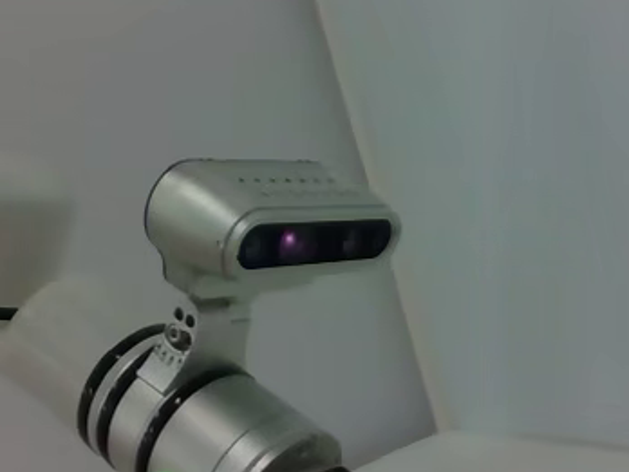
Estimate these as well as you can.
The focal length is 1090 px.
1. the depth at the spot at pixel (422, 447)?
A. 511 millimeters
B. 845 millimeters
B
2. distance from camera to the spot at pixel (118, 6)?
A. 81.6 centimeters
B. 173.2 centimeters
A
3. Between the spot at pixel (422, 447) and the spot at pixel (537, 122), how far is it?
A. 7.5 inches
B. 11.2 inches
B
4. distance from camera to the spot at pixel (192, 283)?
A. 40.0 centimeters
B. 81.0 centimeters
A
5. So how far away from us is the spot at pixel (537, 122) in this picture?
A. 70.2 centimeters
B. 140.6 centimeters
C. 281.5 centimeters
A
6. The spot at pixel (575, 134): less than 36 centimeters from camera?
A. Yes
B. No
B
